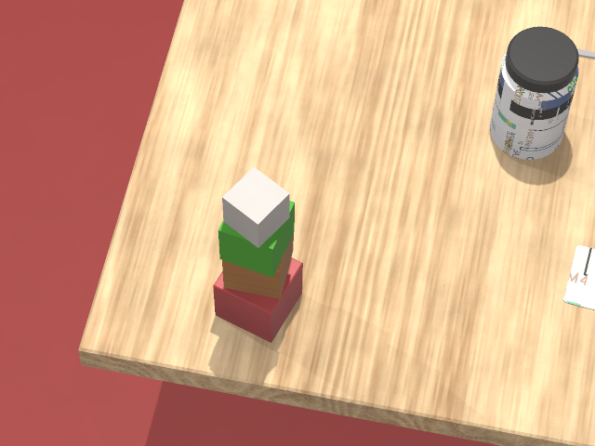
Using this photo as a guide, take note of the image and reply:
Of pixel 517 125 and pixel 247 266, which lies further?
pixel 517 125

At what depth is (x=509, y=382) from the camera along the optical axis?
131.0 centimetres

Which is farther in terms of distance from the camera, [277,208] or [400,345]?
[400,345]

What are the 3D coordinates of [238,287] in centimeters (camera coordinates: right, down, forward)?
(-4.4, 4.8, 128.6)

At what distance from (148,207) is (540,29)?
344 millimetres

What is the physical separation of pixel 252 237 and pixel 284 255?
5.9cm

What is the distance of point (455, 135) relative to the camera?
1424mm

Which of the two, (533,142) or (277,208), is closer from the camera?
(277,208)

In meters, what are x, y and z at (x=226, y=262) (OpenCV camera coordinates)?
(-0.052, 0.029, 1.257)

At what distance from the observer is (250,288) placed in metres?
1.28

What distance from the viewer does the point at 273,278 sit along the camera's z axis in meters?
1.26

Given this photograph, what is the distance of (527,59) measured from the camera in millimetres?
1327

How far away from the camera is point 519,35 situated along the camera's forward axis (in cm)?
133.9

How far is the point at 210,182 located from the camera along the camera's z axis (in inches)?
55.09

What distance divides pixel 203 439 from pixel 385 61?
2.445ft

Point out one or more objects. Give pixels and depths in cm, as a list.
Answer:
- cube [256,207]: 119.0 cm

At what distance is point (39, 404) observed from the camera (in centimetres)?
208.5

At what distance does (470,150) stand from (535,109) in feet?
0.30
